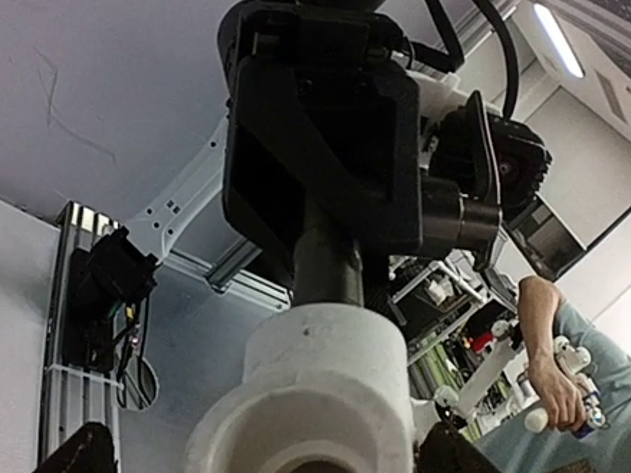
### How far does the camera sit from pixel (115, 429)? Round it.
0.53 m.

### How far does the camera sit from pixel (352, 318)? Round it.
0.10 m.

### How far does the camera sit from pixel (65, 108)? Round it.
0.60 m.

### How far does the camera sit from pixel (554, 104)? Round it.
5.18 m.

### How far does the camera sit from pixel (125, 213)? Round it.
0.75 m.

